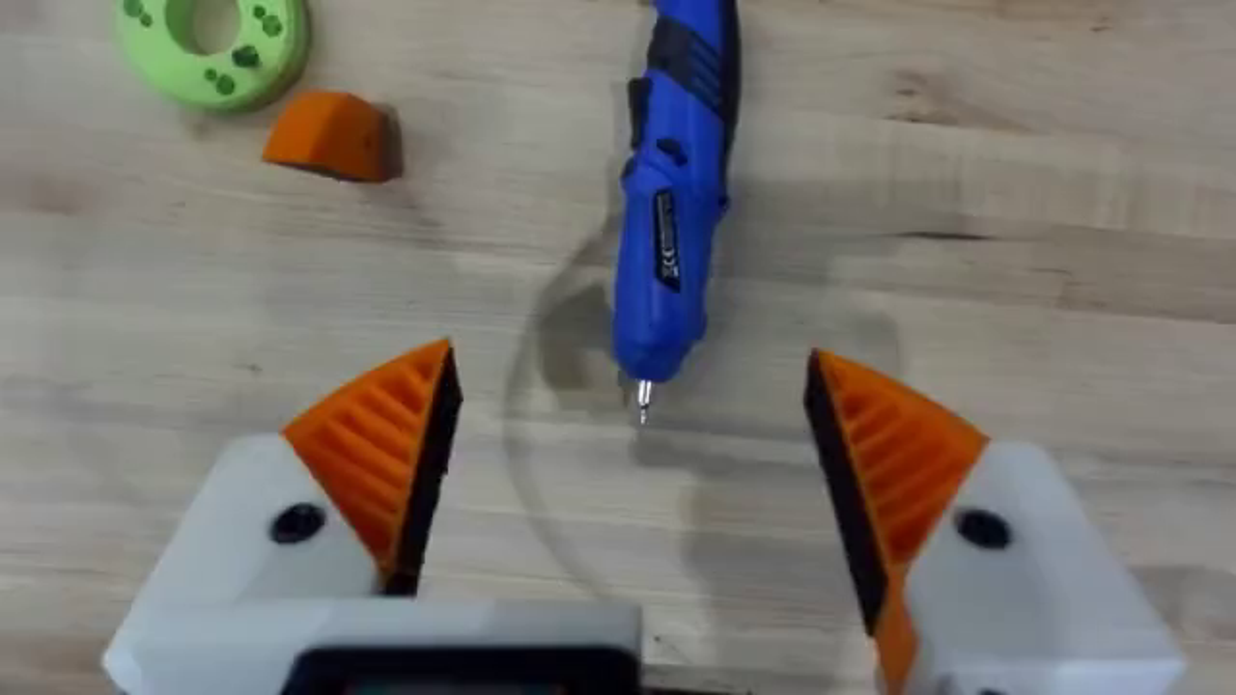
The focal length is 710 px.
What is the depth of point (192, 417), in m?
0.396
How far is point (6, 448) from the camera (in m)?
0.398
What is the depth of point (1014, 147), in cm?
37.8
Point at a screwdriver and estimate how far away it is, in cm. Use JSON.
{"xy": [678, 194], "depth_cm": 34.0}
